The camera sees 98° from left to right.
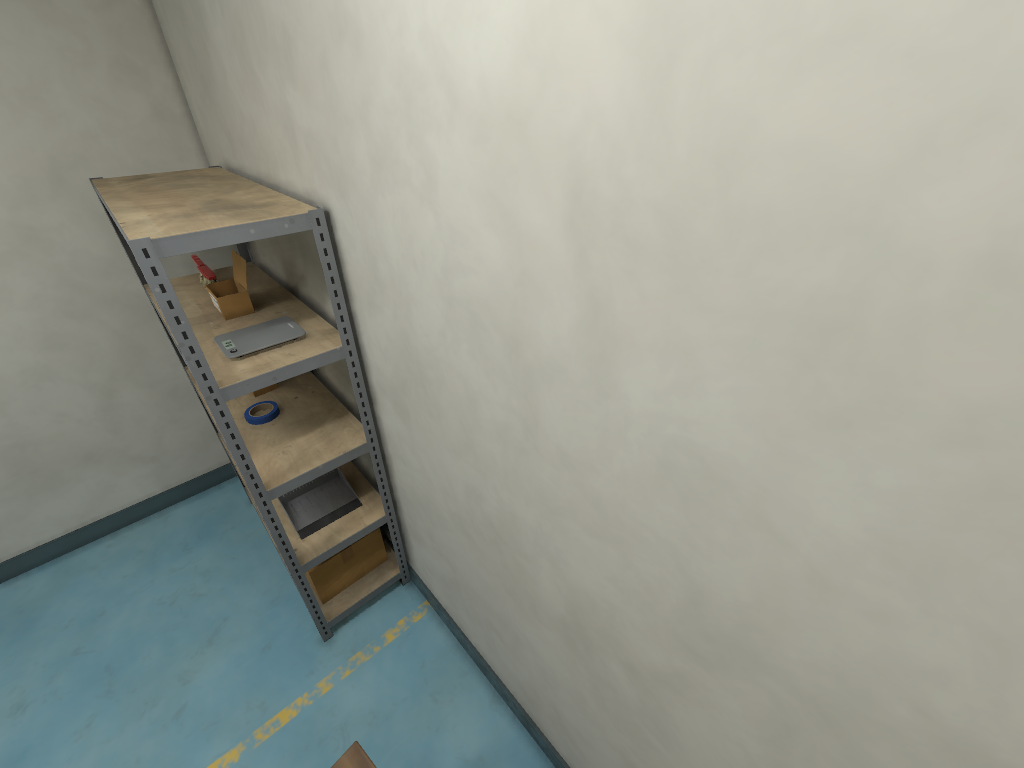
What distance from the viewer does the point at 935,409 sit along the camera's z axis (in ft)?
1.16

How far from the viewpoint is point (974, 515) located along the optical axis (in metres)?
0.36

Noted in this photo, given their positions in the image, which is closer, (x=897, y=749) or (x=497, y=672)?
(x=897, y=749)

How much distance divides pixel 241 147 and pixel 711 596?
5.920 ft

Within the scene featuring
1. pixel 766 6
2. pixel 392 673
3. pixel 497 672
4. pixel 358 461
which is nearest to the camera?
pixel 766 6

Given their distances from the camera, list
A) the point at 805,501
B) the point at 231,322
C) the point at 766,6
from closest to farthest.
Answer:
the point at 766,6, the point at 805,501, the point at 231,322

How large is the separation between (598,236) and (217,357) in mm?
1179

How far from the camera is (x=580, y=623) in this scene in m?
0.95

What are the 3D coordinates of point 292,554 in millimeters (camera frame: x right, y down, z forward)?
(-737, 572, 1489)

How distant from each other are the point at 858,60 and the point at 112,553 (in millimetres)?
3014

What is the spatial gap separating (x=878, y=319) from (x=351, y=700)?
1948 mm

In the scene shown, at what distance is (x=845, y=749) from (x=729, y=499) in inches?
13.68

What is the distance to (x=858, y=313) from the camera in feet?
1.20

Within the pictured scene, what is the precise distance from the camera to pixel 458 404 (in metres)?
0.99

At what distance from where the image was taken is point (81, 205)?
1.69 metres

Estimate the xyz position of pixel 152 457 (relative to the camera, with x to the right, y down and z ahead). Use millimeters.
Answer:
(-1801, 368, 2223)

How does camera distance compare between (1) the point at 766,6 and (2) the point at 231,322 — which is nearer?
(1) the point at 766,6

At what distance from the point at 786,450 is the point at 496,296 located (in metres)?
0.46

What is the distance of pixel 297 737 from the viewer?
4.997 feet

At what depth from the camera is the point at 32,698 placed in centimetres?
162.8

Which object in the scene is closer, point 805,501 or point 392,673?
point 805,501

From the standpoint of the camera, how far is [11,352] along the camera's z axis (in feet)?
5.68

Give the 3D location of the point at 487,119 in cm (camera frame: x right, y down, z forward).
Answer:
(-3.3, -35.5, 59.5)
